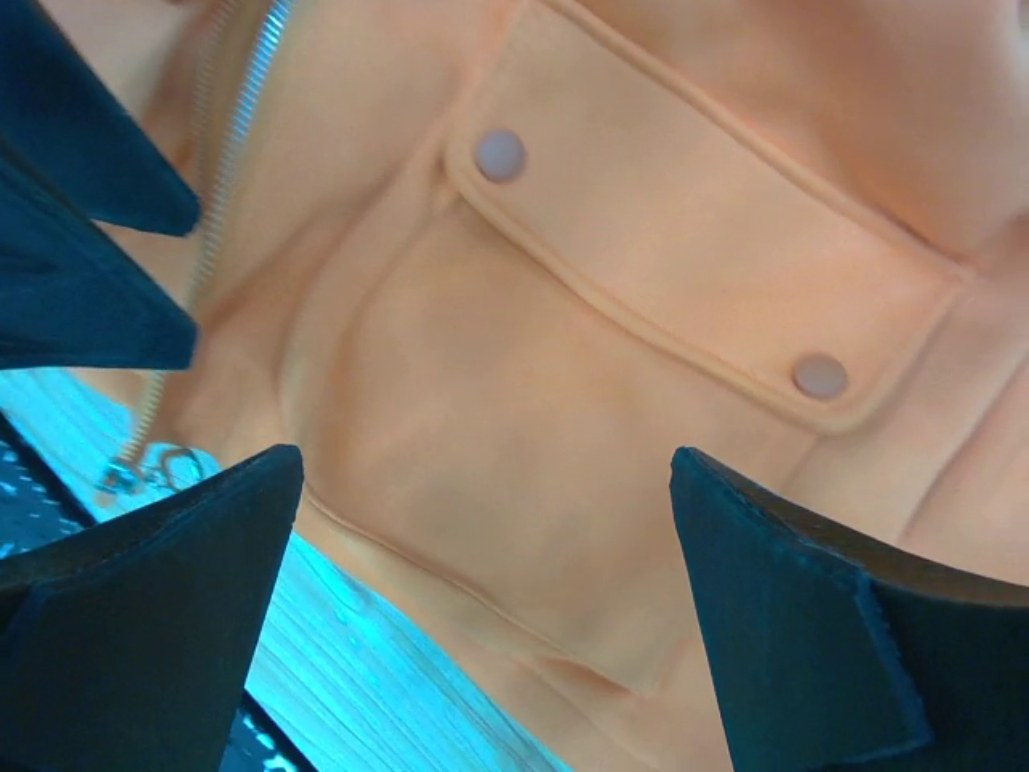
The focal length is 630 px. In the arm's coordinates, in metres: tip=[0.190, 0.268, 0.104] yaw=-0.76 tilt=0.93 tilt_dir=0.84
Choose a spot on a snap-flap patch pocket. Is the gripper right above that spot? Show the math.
Snap-flap patch pocket: at (674, 322)
Going straight down, the gripper lands at: (493, 454)
Error right in the picture ≈ 0.058 m
Error up in the picture ≈ 0.042 m
Picture right, in the arm's axes = (cos(yaw), sin(yaw)) = (cos(-0.76), sin(-0.76)) = (0.725, -0.689)
Picture up, in the arm's axes = (-sin(yaw), cos(yaw)) = (0.689, 0.725)
Move = error right × picture right + error up × picture up = 0.058 × (0.725, -0.689) + 0.042 × (0.689, 0.725) = (0.071, -0.010) m
Target = tip + move = (0.190, 0.268) + (0.071, -0.010) = (0.261, 0.258) m
Distance to move = √(0.071² + (-0.010)²) = 0.072 m
Lined up (within 0.02 m)? 0.072 ≥ 0.02, so no
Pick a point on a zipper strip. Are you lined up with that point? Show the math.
Zipper strip: at (211, 237)
Going straight down, the gripper lands at: (493, 454)
Error right in the picture ≈ -0.091 m
Error up in the picture ≈ 0.068 m
Picture right, in the arm's axes = (cos(yaw), sin(yaw)) = (cos(-0.76), sin(-0.76)) = (0.725, -0.689)
Picture up, in the arm's axes = (-sin(yaw), cos(yaw)) = (0.689, 0.725)
Move = error right × picture right + error up × picture up = -0.091 × (0.725, -0.689) + 0.068 × (0.689, 0.725) = (-0.019, 0.112) m
Target = tip + move = (0.190, 0.268) + (-0.019, 0.112) = (0.171, 0.380) m
Distance to move = √((-0.019)² + 0.112²) = 0.114 m
Lined up (within 0.02 m)? 0.114 ≥ 0.02, so no
